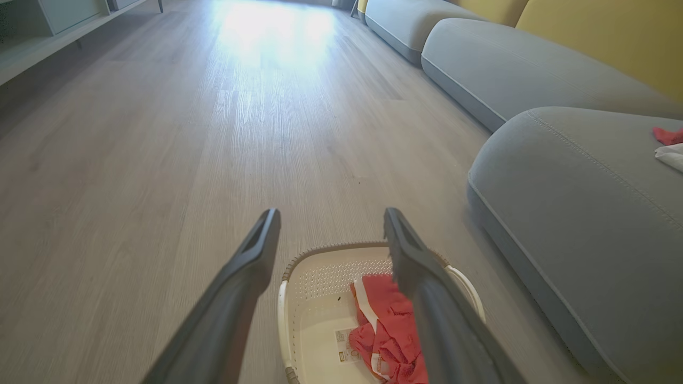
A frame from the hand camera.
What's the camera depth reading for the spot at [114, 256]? Approx. 0.541 meters.
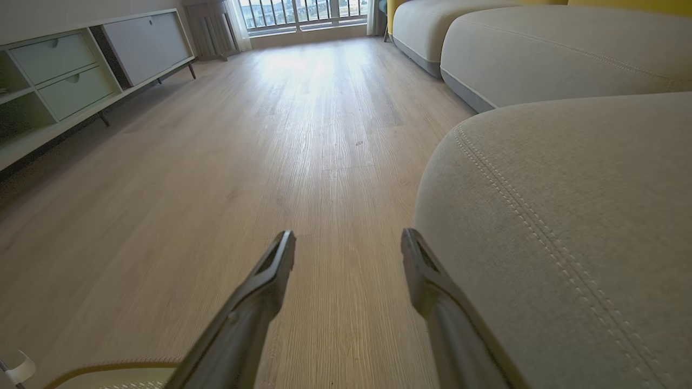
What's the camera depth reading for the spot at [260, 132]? Approx. 1.196 meters.
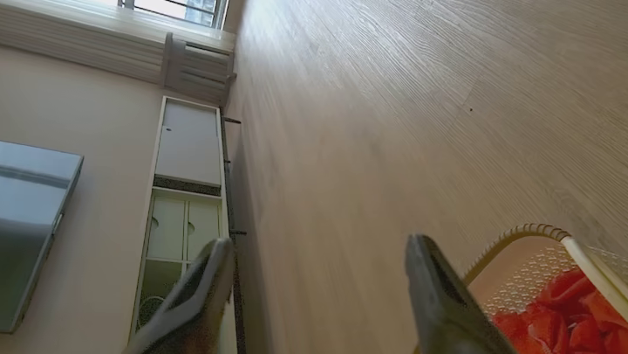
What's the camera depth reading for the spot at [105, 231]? Approx. 2.049 meters.
